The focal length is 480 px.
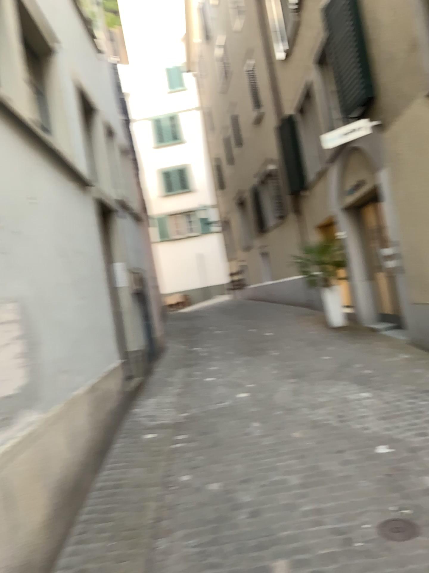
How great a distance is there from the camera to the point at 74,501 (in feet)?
9.55

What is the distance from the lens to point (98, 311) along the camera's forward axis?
462 centimetres

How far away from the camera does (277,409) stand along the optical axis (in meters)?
4.33

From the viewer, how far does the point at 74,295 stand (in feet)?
12.4

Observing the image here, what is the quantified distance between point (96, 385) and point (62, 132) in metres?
2.59

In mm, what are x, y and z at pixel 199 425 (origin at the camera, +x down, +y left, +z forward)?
(1244, 146, 4266)

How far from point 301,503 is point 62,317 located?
1.97 metres

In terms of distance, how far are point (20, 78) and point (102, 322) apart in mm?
2264

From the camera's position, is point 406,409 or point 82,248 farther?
point 82,248

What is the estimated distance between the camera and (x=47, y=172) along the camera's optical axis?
352 centimetres

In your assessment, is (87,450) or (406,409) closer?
(87,450)

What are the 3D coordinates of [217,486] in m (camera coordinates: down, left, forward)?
(1.29, -0.01, 3.09)

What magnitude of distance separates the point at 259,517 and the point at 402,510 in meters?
0.75

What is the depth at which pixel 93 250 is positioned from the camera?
16.2 feet

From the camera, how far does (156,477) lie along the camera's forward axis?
3.35 metres

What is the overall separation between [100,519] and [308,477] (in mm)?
1284

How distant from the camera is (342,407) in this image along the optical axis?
4.11 metres

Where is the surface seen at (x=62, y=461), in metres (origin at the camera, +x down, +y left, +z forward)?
(1.03, 0.90, 2.82)

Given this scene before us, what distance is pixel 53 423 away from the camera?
9.05 feet

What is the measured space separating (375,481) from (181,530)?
1.16 metres

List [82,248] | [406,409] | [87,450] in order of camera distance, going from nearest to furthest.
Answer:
[87,450] → [406,409] → [82,248]

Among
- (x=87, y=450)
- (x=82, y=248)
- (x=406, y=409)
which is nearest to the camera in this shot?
(x=87, y=450)
